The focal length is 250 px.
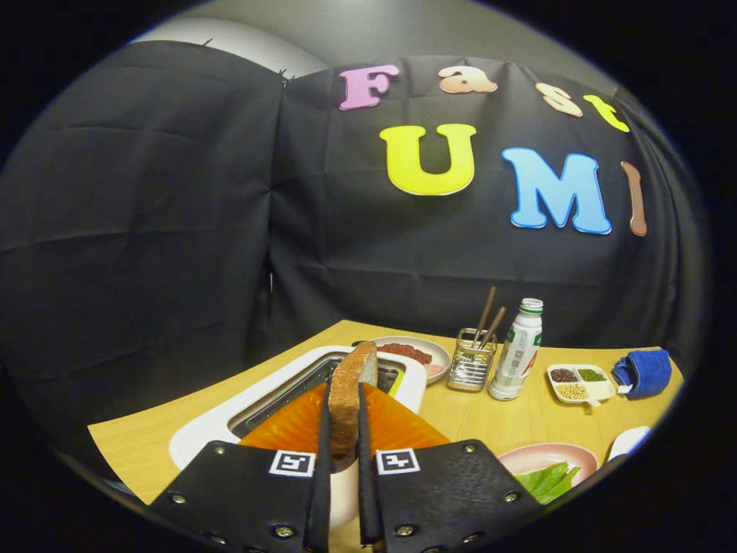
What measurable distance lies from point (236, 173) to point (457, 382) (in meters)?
0.94

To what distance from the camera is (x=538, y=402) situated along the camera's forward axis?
0.32 meters

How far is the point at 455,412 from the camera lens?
33.8 centimetres

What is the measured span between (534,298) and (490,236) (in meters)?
0.25

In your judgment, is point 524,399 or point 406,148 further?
point 406,148

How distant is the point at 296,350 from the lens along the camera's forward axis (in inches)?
22.03

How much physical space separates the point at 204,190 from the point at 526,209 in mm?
977

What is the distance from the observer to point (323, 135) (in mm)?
837

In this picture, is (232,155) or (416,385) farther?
(232,155)

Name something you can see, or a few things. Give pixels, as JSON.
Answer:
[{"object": "toaster", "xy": [309, 384]}]

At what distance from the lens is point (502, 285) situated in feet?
2.19

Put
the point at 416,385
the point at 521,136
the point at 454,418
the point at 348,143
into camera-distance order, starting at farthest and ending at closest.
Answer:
1. the point at 348,143
2. the point at 521,136
3. the point at 454,418
4. the point at 416,385

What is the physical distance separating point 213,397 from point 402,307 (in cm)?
60.8

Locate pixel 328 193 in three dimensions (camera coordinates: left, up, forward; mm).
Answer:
(137, 337, 840)

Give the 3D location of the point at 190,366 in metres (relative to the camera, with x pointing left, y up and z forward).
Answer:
(0.575, -0.335, 0.617)

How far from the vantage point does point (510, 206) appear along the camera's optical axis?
64.0cm

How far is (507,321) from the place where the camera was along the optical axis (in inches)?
26.16

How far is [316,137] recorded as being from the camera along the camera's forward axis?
2.782 ft
